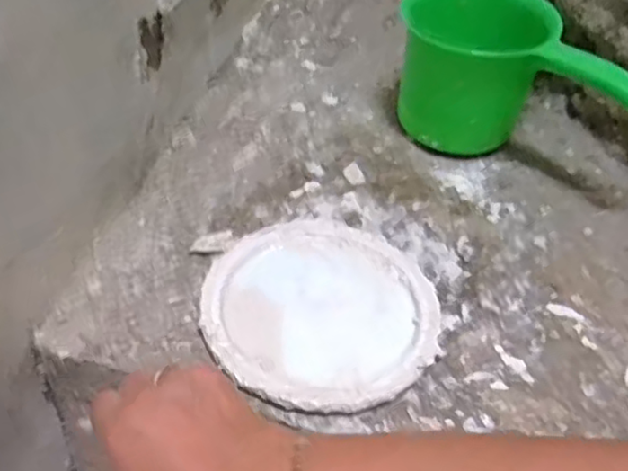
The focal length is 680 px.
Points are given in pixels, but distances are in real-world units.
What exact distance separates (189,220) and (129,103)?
0.111 metres

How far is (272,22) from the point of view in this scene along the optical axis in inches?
31.74

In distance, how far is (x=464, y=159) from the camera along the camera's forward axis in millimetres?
664

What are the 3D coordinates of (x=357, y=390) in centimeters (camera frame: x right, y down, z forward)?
(2.9, 10.5, 46.4)

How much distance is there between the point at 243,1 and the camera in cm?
72.9

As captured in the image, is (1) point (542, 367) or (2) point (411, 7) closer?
(1) point (542, 367)

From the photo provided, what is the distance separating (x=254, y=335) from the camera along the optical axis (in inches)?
19.35

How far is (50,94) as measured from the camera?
0.417 m

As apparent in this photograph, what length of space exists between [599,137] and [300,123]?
28.7 cm

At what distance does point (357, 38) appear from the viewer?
791 mm

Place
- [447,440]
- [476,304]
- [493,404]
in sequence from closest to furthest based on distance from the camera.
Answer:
[447,440], [493,404], [476,304]

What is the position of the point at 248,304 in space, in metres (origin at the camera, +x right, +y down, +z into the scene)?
(-0.050, 0.052, 0.511)

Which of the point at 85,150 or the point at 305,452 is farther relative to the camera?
the point at 85,150

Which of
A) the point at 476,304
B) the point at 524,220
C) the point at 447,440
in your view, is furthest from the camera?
the point at 524,220

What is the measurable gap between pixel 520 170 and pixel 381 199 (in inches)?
5.61

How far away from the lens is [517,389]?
0.488 meters

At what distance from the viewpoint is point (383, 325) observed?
1.664 feet

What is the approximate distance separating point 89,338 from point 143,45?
0.233 m

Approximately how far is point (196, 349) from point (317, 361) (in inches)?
3.47

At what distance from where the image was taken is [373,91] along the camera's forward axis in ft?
2.399

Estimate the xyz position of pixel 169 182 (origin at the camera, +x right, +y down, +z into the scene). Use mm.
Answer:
(-131, -48, 609)

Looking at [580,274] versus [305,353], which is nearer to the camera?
[305,353]

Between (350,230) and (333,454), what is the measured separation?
0.871 ft
